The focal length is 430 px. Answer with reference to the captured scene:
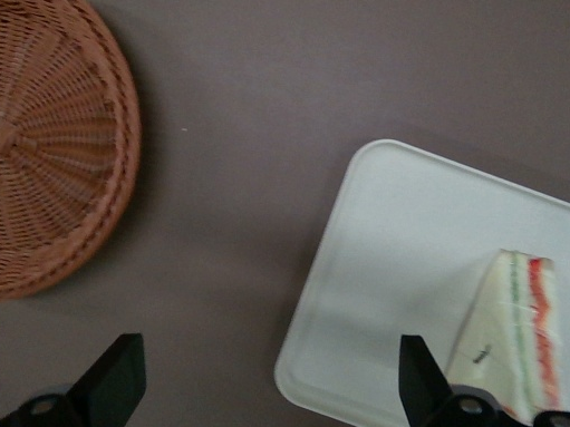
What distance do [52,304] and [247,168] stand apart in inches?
9.26

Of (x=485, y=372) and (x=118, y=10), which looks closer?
(x=485, y=372)

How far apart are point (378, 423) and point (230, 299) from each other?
0.187 metres

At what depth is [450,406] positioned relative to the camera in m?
0.103

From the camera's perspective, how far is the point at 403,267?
1.299ft

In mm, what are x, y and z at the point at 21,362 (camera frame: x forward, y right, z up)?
(448, -263, -149)

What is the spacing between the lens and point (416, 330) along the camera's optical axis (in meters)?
0.402

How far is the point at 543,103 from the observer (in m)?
0.365

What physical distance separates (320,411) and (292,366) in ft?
0.173

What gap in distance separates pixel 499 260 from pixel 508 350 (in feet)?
0.293

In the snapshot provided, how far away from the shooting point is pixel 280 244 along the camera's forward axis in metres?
0.406

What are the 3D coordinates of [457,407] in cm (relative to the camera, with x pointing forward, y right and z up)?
(10.2, 4.1, -4.6)

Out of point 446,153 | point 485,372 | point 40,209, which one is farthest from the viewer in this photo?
point 40,209

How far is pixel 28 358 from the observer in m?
0.447

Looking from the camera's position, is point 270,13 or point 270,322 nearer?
point 270,13

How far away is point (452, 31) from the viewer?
36.6 centimetres

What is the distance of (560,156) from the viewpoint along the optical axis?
14.55 inches
